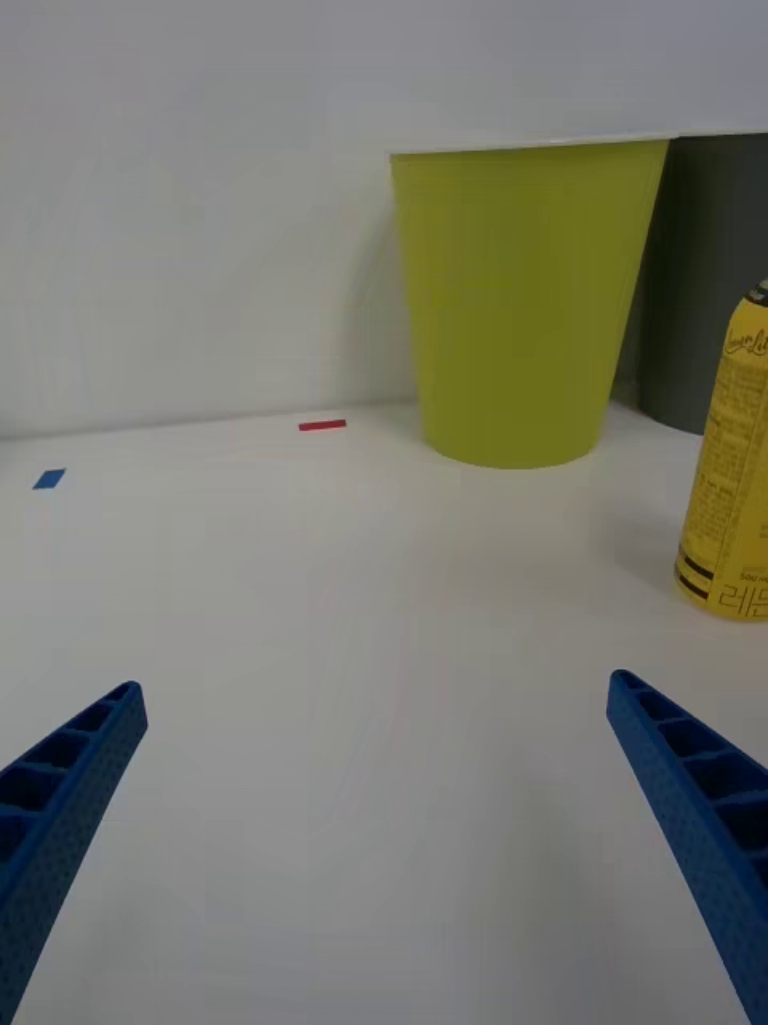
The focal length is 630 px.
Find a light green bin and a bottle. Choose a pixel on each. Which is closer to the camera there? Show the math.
Light green bin: pixel (520, 297), depth ~ 43.1 cm
Bottle: pixel (724, 550), depth ~ 32.4 cm
Depths: 32.4 < 43.1
Answer: bottle
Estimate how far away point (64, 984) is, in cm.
20.5
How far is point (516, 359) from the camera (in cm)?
45.7
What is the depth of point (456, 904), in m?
0.221
